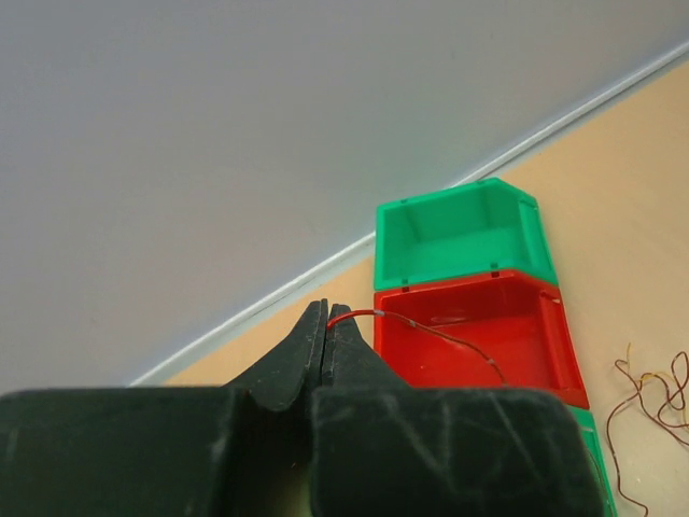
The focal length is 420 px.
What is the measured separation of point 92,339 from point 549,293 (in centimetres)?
55.5

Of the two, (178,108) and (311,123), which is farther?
(311,123)

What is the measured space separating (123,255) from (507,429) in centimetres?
52.3

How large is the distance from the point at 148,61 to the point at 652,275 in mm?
511

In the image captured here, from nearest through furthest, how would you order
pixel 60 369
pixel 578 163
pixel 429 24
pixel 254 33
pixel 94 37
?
pixel 94 37, pixel 254 33, pixel 429 24, pixel 578 163, pixel 60 369

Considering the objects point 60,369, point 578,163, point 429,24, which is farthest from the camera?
point 60,369

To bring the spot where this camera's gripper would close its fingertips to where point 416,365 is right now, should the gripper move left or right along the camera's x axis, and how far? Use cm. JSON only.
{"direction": "right", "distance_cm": 8.0}

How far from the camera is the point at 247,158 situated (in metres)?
0.455

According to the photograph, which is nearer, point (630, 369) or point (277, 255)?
point (630, 369)

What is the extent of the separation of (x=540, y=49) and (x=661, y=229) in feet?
0.805

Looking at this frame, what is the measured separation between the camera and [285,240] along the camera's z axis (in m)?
0.555

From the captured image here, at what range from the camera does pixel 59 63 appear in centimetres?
33.5

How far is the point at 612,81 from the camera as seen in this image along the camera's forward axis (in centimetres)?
56.1

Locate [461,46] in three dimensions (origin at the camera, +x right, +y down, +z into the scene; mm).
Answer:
(123, -236, 453)

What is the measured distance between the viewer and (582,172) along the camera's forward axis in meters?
0.509

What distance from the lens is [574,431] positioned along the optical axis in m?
0.032

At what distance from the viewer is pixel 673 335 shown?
1.241 feet

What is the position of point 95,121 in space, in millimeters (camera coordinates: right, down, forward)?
(-226, -128, 374)

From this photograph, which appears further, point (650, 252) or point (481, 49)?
point (481, 49)

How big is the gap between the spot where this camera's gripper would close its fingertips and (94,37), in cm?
33.3

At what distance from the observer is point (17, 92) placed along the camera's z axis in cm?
33.9

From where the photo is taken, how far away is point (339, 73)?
426mm

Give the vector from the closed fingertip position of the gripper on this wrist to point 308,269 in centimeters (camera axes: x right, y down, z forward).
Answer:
(-5.0, -0.9, 45.6)

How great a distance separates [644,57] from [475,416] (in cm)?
70.9

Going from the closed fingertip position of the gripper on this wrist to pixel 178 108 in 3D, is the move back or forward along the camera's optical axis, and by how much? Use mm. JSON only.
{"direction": "forward", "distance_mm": 243}

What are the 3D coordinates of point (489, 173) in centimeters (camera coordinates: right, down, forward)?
(19.4, -12.4, 57.4)

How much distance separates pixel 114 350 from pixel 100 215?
9.11 inches
